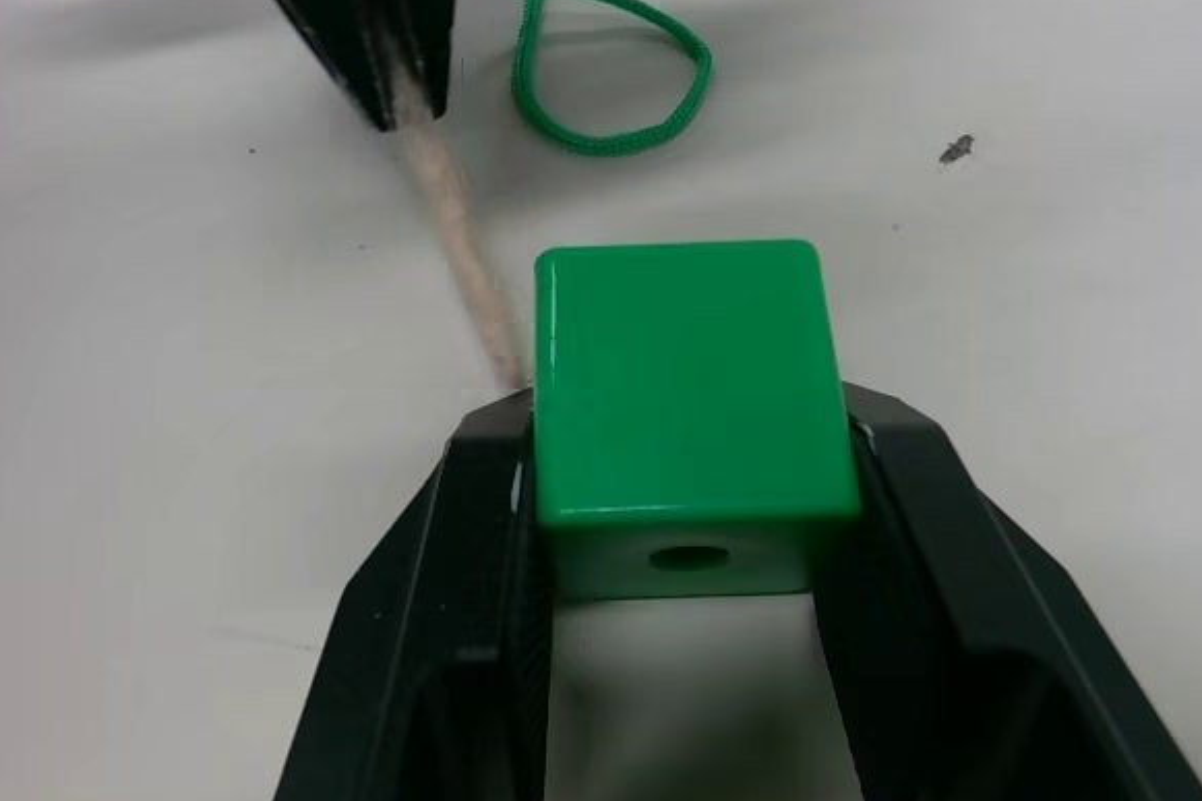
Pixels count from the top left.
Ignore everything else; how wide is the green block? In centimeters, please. 2.6cm
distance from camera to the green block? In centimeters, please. 6.9cm
